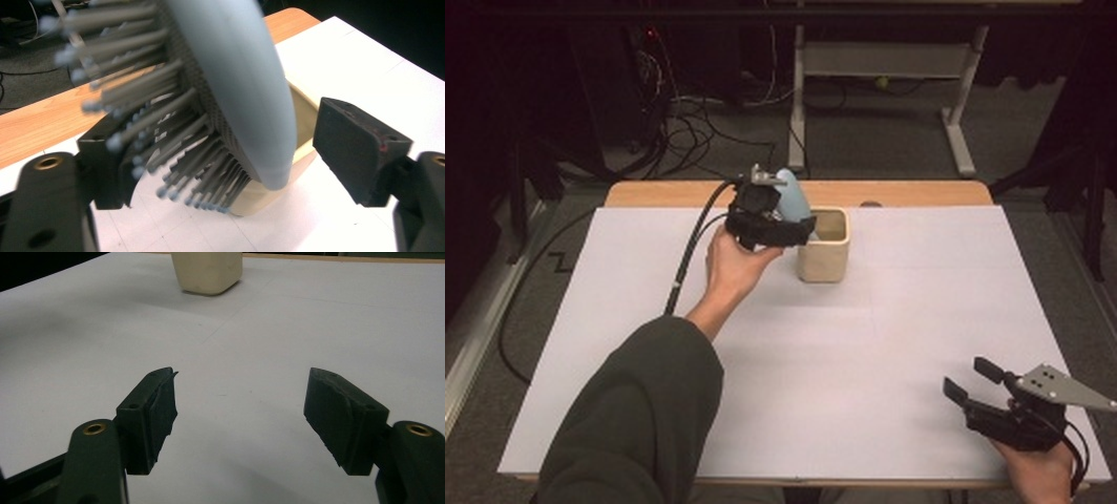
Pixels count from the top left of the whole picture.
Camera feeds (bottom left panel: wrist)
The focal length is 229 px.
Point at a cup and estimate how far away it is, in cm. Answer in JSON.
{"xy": [209, 271], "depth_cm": 29.2}
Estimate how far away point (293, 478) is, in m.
0.125
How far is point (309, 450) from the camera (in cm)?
13.5
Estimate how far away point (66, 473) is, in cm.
5.2
